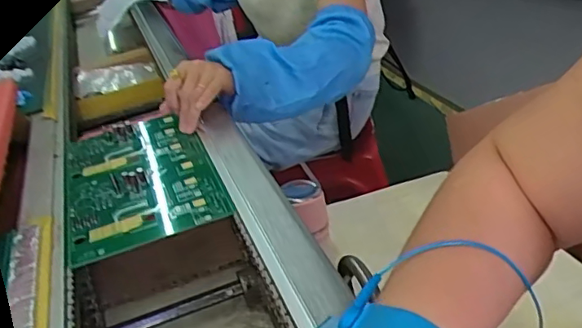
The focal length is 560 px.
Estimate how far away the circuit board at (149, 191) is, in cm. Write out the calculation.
Edge pixels: (67, 257), (231, 201)
Actual size ≈ 20.2 cm
Size in pixels = √((231 - 67)² + (257 - 201)²) = 173 px
Distance from the camera = focal length · actual size / size in pixels = 560 · 20.2 / 173 = 65.4 cm
